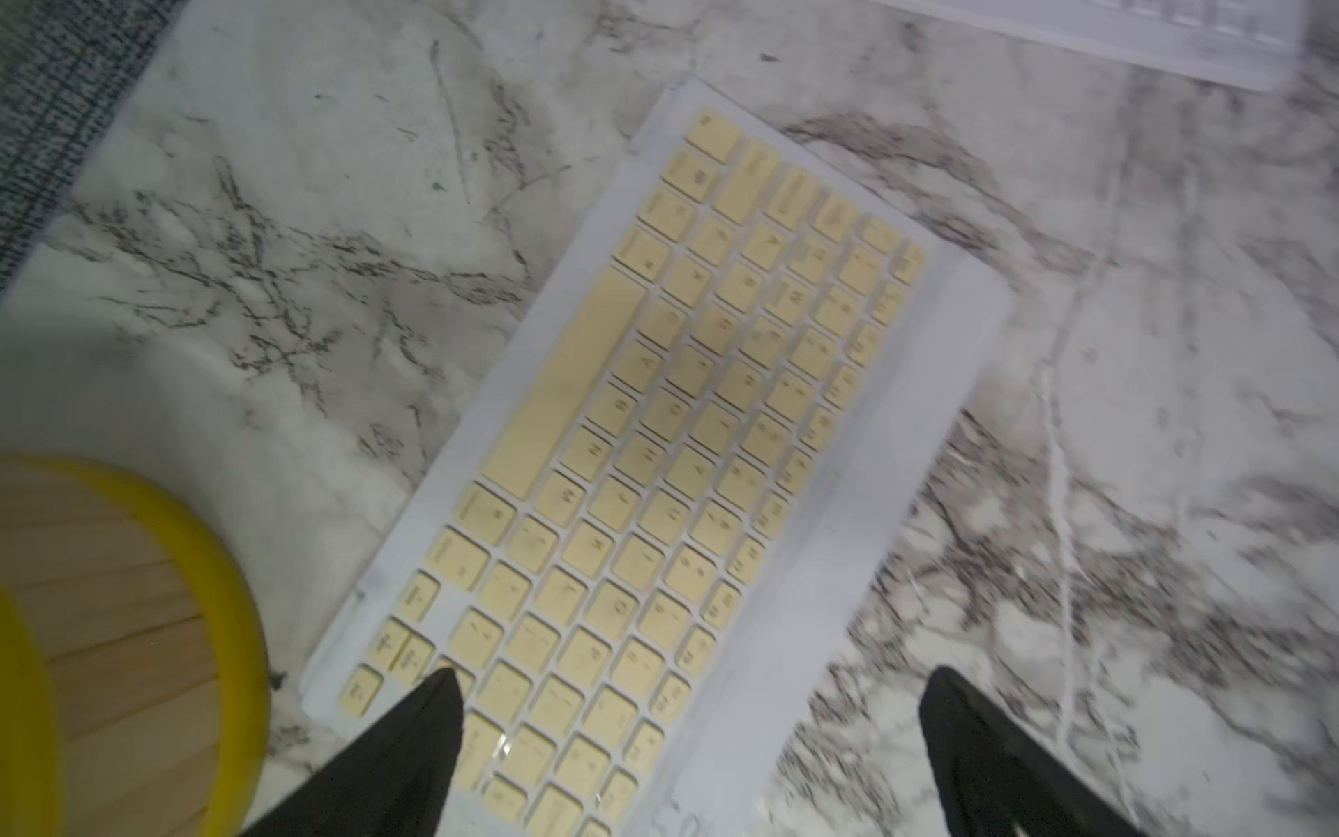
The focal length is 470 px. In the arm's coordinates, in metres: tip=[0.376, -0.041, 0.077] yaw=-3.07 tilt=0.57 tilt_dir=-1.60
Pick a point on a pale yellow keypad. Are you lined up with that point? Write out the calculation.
Pale yellow keypad: pixel (457, 559)
Where the gripper would land: (671, 602)
Gap right in the image ≈ -0.073 m
Gap up in the image ≈ 0.013 m
Image right, in the arm's axes = (cos(yaw), sin(yaw)) = (cos(-3.07), sin(-3.07)) = (-0.997, -0.072)
Image up, in the arm's axes = (-sin(yaw), cos(yaw)) = (0.072, -0.997)
Move = gap right · image right + gap up · image up = -0.073 · (-0.997, -0.072) + 0.013 · (0.072, -0.997) = (0.074, -0.008) m
New position = tip + move = (0.376, -0.041) + (0.074, -0.008) = (0.450, -0.049) m
Length of the move = √(0.074² + (-0.008)²) = 0.074 m
Lined up (within 0.02 m)? 0.074 ≥ 0.02, so no
